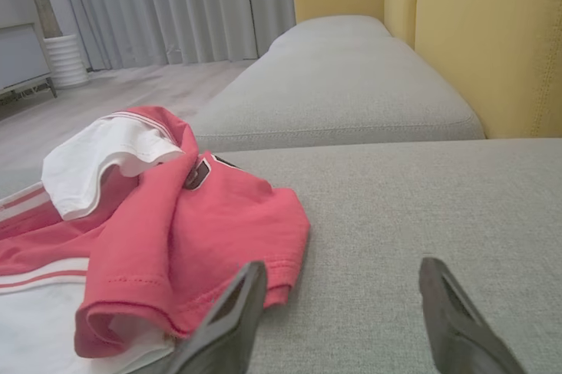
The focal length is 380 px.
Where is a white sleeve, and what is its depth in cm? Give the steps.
Pixel: (120, 140)
Endpoints: (49, 195), (153, 126)
Size in the image = √((153 - 49)² + (195 - 126)²) = 125 px
Actual size ≈ 10.5 cm
Distance = focal length × actual size / size in the image = 380 × 10.5 / 125 = 31.9 cm
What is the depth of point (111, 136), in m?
0.313
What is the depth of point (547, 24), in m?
0.516
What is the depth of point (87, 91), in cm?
279.2
